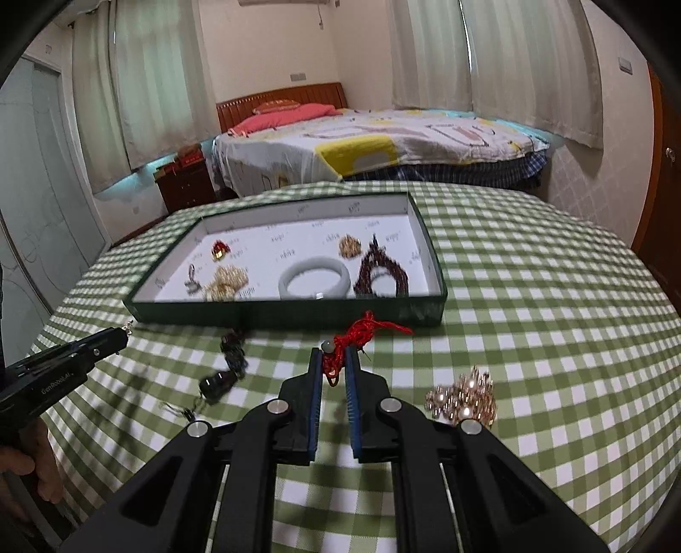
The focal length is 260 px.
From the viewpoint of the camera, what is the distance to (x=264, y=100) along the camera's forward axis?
196.3 centimetres

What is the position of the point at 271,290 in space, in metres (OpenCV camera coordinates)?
(-0.061, -0.002, 0.258)

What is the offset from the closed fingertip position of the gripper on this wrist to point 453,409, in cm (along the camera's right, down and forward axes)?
(7.3, 3.5, 0.6)

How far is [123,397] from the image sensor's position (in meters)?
0.172

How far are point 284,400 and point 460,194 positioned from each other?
510mm

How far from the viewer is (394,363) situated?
17.7 cm

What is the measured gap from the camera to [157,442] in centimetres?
14.0

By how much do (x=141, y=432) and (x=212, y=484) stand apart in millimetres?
168

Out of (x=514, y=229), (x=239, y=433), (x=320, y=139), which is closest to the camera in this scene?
(x=239, y=433)

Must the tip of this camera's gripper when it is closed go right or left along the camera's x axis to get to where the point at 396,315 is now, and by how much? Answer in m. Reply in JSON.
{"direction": "right", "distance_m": 0.046}

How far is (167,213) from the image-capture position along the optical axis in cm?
210.2

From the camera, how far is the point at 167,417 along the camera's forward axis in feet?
0.520

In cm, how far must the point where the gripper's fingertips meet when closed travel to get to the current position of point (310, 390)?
4.7

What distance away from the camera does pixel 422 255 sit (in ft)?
0.841

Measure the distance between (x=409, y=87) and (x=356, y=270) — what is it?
2100 millimetres

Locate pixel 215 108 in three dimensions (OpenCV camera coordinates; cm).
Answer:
(-104.7, -164.4, 172.5)

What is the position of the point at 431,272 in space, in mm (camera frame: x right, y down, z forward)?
(88, -17, 219)

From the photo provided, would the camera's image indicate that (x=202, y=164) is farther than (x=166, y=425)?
Yes

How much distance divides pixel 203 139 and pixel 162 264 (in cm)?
225.1

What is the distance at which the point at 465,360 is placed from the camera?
167mm

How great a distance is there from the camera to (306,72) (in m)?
2.011

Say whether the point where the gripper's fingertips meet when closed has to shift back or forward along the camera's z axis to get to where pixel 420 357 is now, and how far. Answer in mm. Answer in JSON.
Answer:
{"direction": "forward", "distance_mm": 47}

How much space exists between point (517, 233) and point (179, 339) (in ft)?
1.402

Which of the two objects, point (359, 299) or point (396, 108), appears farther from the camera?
point (396, 108)

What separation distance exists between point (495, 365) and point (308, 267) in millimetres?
200

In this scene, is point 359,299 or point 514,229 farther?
point 514,229

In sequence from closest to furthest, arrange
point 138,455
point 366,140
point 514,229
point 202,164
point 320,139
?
point 138,455 < point 514,229 < point 366,140 < point 320,139 < point 202,164
